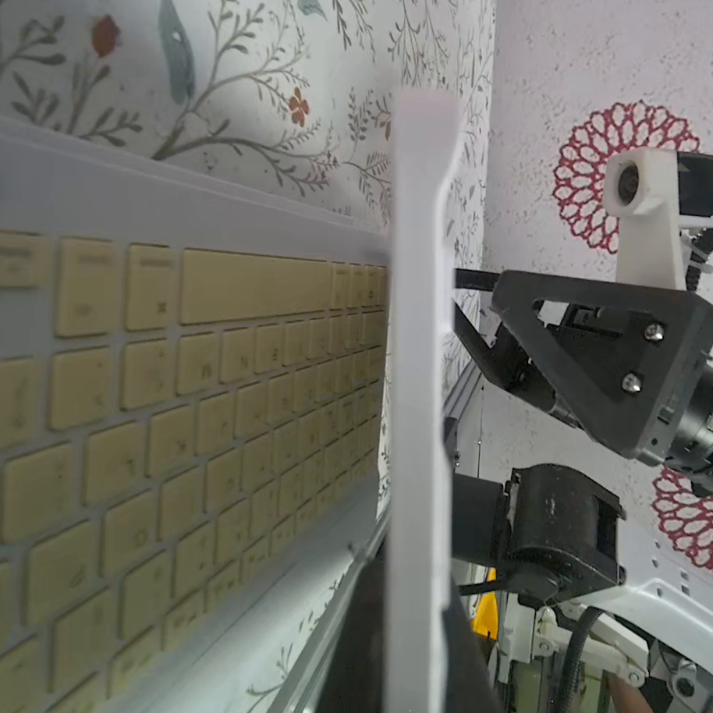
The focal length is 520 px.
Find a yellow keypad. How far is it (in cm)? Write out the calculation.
Position in the image: (86, 313)
Edges: (86, 334), (88, 239)
Apparent span = √((88 - 86)² + (334 - 239)²) = 95 px
Real span ≈ 1.9 cm
Distance = focal length × real span / apparent span = 520 × 1.9 / 95 = 10.4 cm
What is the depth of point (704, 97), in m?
0.593
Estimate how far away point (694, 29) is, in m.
0.583
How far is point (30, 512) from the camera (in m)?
0.102
